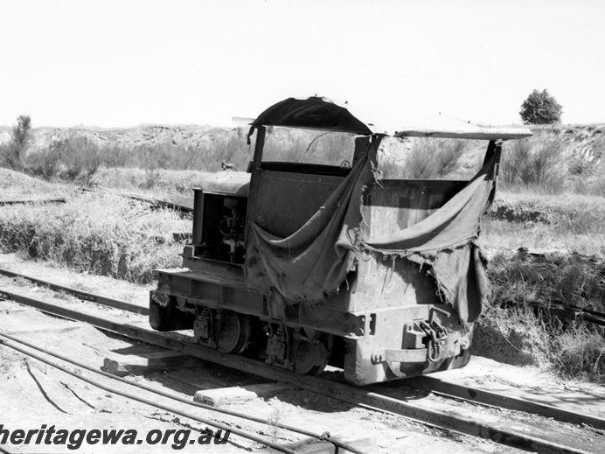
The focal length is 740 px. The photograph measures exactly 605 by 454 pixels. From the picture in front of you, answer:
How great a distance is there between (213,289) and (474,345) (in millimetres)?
3847

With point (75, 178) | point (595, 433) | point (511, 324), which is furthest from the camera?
point (75, 178)

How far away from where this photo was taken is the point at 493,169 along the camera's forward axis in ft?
27.5

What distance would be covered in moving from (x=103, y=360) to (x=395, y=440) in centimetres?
453

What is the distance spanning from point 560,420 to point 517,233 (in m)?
8.53

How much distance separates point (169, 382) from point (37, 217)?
11420 mm

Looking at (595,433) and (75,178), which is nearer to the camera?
(595,433)

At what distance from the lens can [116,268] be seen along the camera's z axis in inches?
623

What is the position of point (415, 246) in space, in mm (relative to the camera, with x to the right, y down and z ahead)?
(1191, 202, 7758)

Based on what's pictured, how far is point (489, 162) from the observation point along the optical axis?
8.33 m

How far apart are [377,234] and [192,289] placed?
9.40ft

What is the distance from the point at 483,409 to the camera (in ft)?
25.1

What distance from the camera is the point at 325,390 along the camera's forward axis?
7902 mm

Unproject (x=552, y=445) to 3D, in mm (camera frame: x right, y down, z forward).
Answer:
(2033, 1780, 6023)

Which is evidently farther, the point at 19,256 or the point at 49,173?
the point at 49,173

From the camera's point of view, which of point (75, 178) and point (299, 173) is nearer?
point (299, 173)

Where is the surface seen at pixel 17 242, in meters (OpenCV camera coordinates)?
(-7.30, 0.40, 18.76)

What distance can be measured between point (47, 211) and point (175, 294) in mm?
10750

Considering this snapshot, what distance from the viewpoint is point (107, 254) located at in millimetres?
16045

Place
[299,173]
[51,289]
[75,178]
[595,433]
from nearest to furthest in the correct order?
[595,433] → [299,173] → [51,289] → [75,178]

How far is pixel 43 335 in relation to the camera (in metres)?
10.3

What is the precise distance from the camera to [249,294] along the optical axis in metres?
8.50

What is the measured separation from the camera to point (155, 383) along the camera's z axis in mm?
8497
